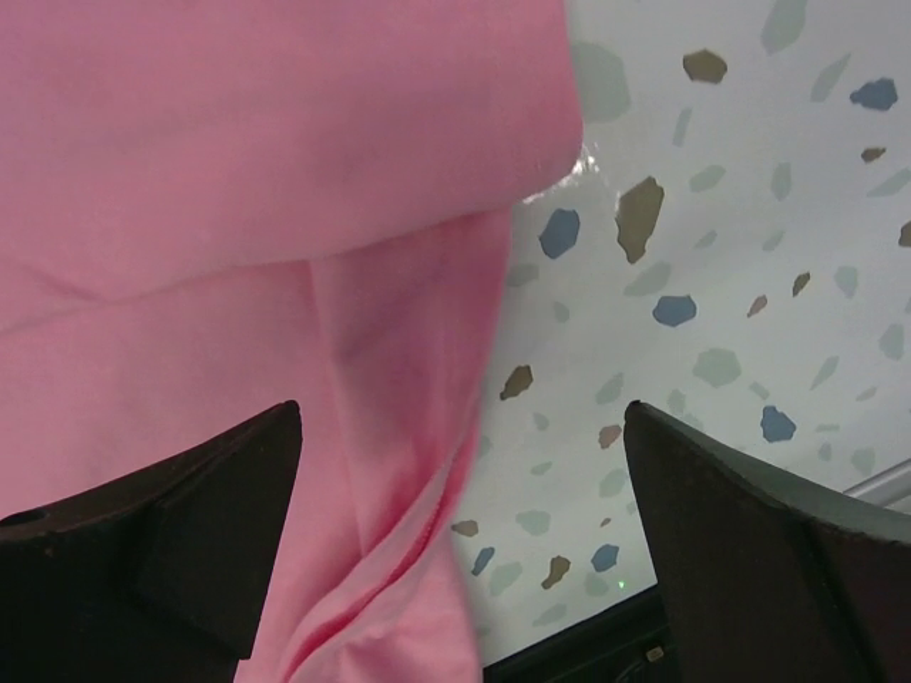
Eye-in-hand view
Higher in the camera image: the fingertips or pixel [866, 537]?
The fingertips.
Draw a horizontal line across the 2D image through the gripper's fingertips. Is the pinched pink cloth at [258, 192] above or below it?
Above.
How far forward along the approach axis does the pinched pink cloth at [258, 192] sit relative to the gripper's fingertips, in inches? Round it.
Roughly 2 in.
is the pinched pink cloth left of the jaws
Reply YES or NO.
YES.
